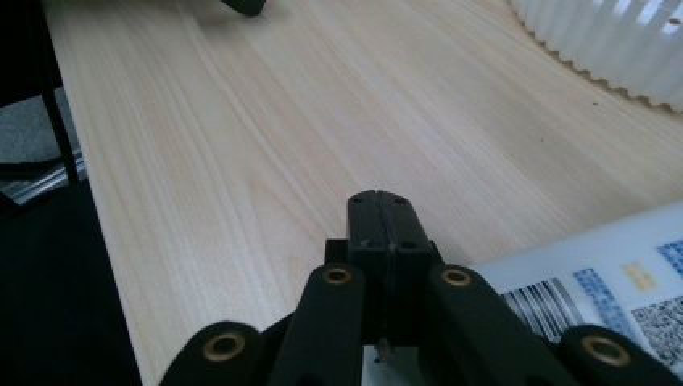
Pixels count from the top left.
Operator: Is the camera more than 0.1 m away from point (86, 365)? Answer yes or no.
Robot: Yes
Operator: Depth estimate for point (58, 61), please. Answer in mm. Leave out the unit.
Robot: 223
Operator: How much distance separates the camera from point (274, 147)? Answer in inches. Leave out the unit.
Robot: 6.4
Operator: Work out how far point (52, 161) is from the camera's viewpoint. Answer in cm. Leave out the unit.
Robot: 111.4
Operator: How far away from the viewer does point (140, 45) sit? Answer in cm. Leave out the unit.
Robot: 21.6
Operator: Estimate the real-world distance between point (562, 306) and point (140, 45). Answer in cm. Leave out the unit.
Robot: 25.4
